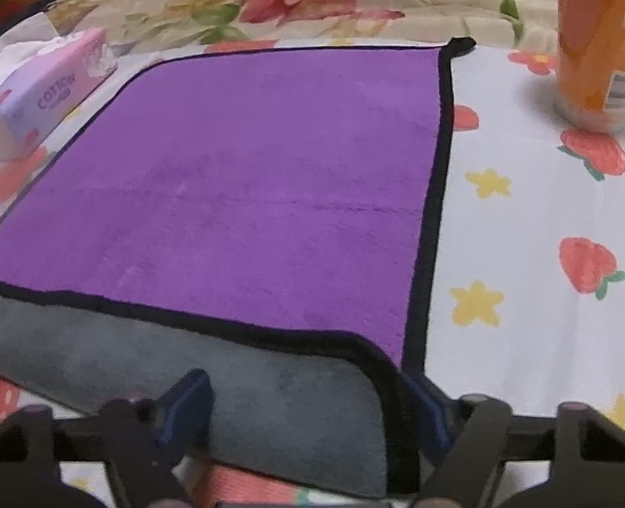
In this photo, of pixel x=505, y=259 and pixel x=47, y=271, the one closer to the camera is pixel x=505, y=259.
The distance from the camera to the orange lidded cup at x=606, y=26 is 0.20m.
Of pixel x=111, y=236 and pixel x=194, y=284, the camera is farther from pixel x=111, y=236.
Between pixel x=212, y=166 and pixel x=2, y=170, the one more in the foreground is pixel x=212, y=166.
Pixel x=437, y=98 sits 0.28m from the camera.
